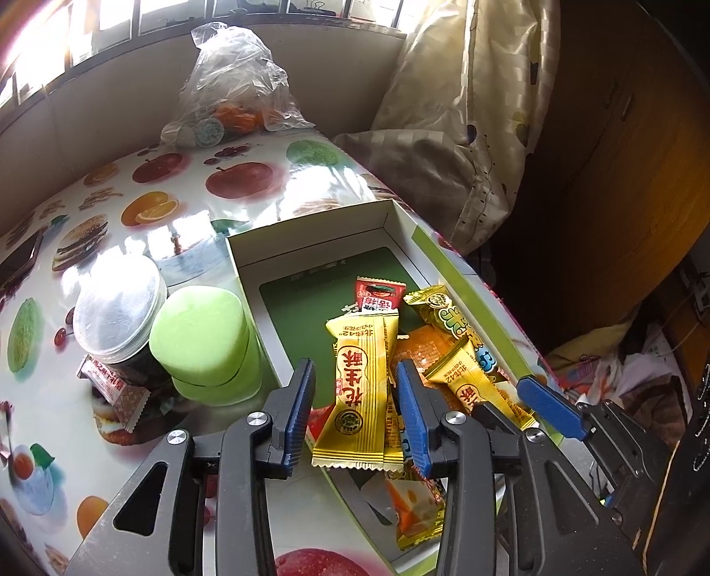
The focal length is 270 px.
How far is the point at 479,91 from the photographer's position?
0.38 m

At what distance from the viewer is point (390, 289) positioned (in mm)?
208

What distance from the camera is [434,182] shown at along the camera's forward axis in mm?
514

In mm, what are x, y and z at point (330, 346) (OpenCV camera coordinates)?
(-15, 33, 183)

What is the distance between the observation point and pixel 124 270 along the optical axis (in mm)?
122

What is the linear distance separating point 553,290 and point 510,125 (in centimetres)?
54.8

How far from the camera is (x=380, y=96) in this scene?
53.2 cm

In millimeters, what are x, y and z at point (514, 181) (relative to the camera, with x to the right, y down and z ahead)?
(355, -255, 483)

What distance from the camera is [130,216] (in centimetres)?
22.5

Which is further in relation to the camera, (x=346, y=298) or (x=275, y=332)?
(x=346, y=298)

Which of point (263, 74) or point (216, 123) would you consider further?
point (216, 123)

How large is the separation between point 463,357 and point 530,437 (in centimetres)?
10.0

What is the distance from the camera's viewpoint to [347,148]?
0.55m

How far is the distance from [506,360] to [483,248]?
22.52 inches

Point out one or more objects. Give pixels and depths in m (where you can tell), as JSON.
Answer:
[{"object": "green-lidded jar", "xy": [199, 336], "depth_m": 0.109}, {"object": "small wrapped sweet", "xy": [111, 385]}, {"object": "clear-lidded jar", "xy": [116, 310]}, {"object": "white cardboard box", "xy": [310, 221], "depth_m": 0.206}, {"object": "cushion", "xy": [443, 177], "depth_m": 0.514}, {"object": "red packet", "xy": [380, 292], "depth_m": 0.202}]

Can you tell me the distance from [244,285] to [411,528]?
0.20 meters

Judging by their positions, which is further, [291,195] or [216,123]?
[216,123]

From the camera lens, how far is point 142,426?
0.13m
